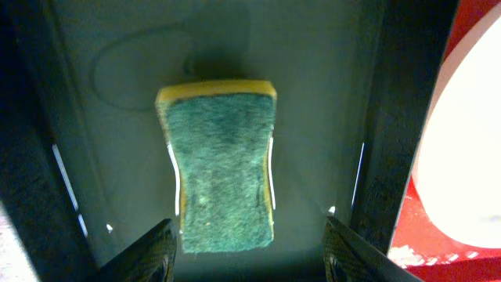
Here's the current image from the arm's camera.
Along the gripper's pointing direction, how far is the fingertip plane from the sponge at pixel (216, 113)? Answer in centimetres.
3.8 centimetres
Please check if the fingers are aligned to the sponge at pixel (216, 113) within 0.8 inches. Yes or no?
no
